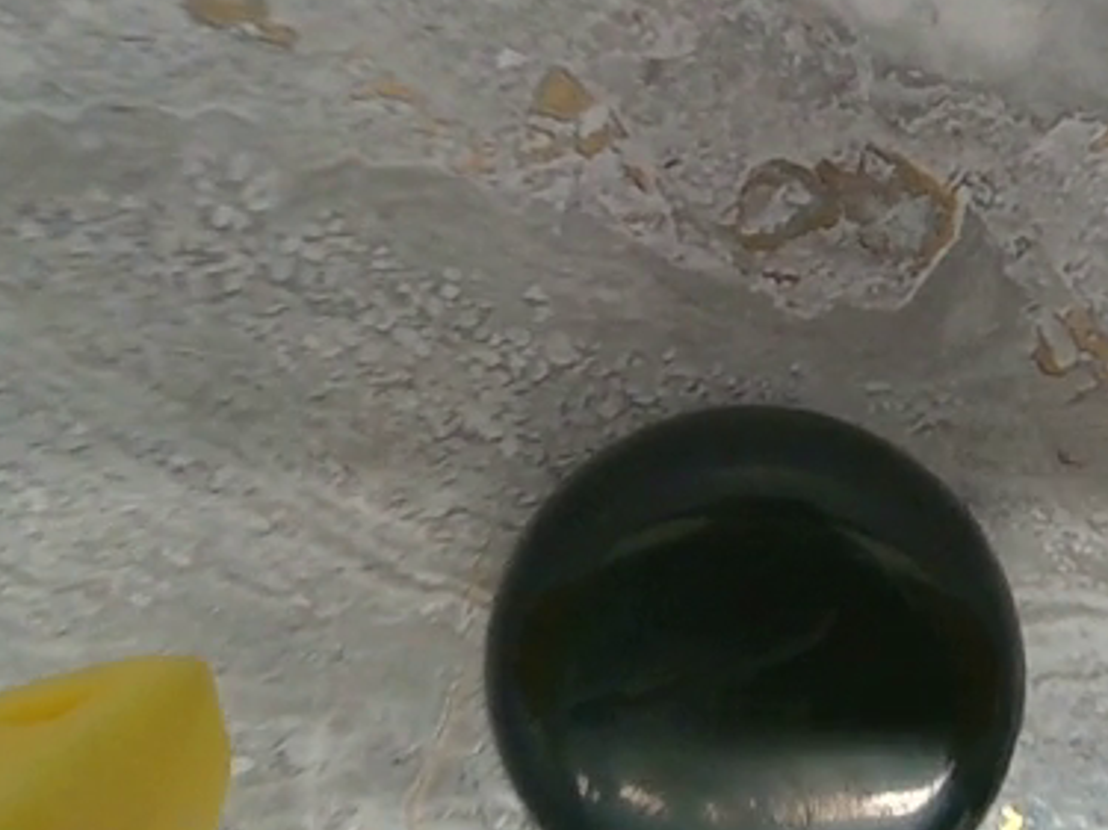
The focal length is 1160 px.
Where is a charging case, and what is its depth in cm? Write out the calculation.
Position in the image: (751, 671)
Opposite edges: (486, 670), (1023, 670)
Apparent size = 1023 − 486 = 537 px
Actual size ≈ 4.8 cm
Distance = focal length × actual size / apparent size = 1160 × 4.8 / 537 = 10.4 cm
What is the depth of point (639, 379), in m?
0.119
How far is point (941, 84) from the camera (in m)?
0.114
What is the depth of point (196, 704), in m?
0.087
